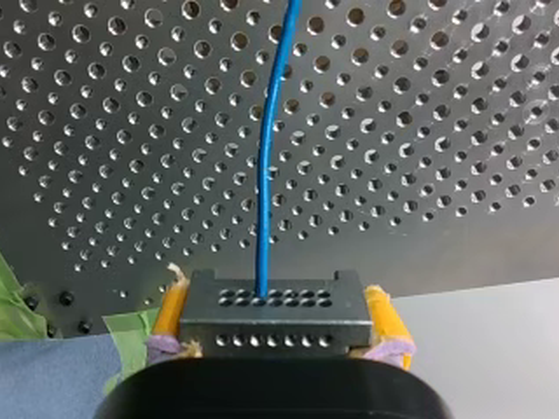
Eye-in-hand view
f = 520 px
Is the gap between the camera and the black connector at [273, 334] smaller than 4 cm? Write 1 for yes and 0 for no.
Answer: 0
